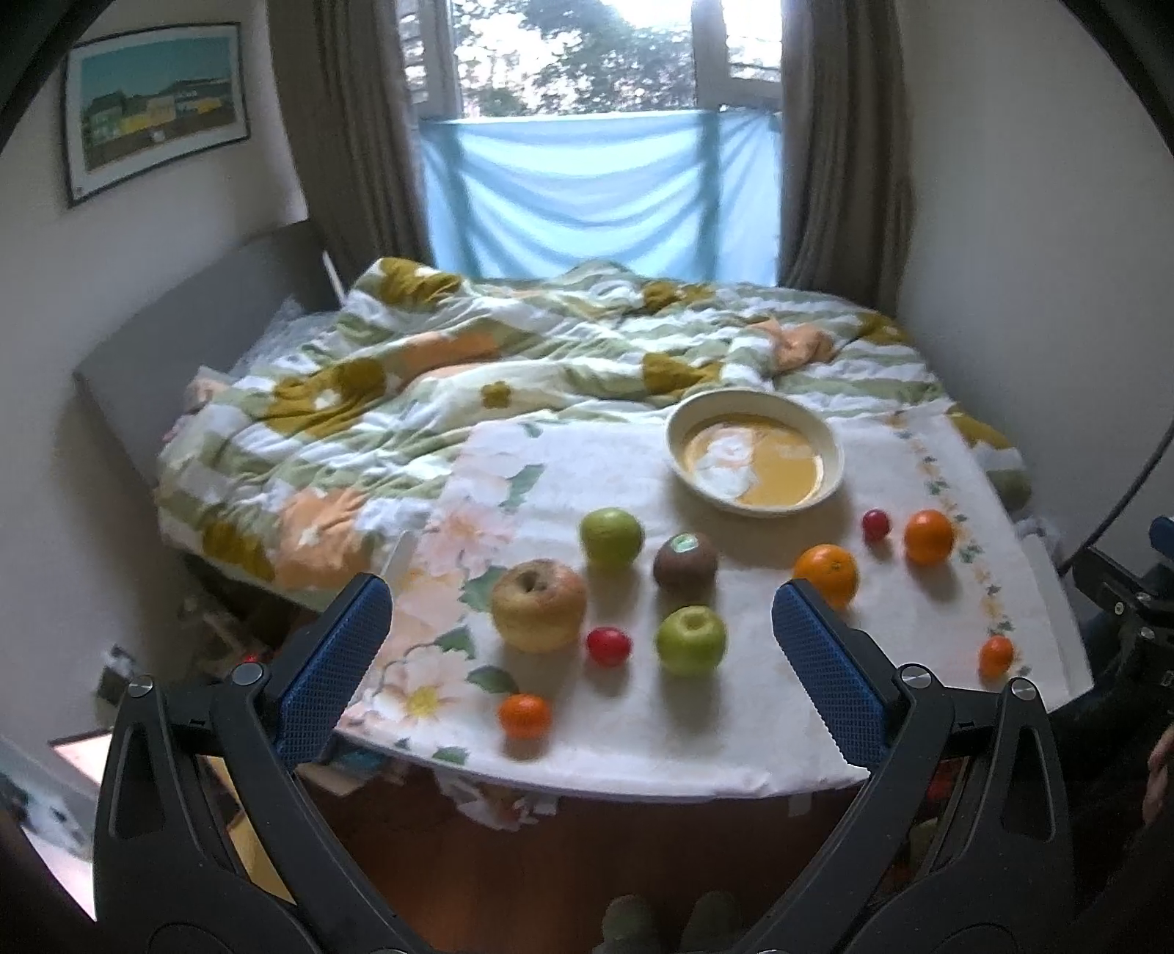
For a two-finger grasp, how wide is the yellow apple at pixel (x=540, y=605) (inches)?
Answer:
2.7in
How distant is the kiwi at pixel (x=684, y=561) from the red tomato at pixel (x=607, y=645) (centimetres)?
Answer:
8.7cm
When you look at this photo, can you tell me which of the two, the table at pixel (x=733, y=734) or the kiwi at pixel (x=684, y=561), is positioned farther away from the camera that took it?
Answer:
the kiwi
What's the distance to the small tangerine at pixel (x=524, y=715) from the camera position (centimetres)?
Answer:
26.0cm
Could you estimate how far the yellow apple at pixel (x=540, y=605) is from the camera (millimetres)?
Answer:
294mm
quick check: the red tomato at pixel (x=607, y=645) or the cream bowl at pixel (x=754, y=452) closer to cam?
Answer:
the red tomato
